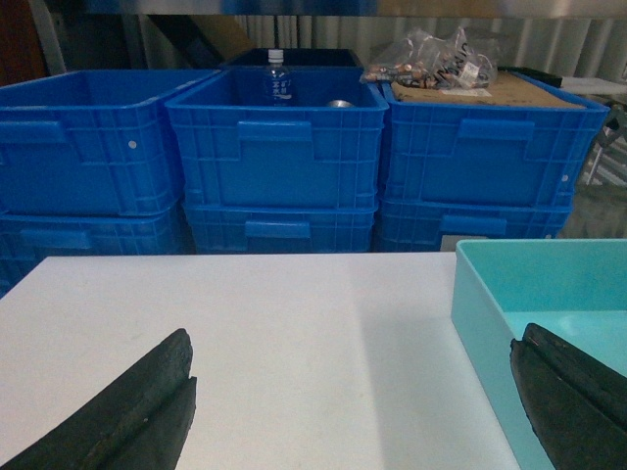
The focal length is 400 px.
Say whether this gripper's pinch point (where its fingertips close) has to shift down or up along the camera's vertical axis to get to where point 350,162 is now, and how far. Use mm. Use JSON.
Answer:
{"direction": "up", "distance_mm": 146}

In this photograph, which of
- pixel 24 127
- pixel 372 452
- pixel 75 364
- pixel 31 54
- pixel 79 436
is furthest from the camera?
pixel 31 54

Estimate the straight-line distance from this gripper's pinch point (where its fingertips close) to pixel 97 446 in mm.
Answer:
59

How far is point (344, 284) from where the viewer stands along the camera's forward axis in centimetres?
54.0

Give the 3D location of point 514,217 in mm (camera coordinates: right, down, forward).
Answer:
(315, -45, 652)

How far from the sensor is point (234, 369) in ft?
1.345

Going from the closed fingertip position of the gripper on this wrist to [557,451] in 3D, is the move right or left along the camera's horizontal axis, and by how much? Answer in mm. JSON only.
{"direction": "right", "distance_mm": 42}

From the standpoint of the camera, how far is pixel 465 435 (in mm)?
345

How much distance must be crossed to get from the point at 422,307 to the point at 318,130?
0.918ft

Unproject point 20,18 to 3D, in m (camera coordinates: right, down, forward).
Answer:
(-0.643, -0.484, 0.839)

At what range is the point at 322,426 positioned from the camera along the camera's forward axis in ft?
1.155

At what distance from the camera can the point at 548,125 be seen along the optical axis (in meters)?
0.580

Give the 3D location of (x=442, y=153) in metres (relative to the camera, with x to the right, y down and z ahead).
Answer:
(0.183, -0.143, 0.612)

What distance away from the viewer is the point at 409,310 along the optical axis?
1.609 feet

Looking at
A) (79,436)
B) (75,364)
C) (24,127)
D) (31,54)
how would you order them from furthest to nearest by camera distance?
(31,54) → (24,127) → (75,364) → (79,436)

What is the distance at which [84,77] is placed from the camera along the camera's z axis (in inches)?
31.56

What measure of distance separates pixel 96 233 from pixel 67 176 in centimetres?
9.0

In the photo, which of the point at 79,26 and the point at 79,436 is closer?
the point at 79,436

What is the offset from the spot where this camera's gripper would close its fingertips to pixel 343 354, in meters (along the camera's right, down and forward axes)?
(0.013, 0.096, 0.328)

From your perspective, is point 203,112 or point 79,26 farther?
point 79,26

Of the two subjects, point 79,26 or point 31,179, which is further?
point 79,26

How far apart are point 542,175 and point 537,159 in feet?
0.103

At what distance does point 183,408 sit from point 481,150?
0.606 m

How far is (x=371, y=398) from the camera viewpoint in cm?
37.9

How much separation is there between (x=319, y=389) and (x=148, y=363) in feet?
1.069

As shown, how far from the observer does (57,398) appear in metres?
0.380

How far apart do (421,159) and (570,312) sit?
0.975 ft
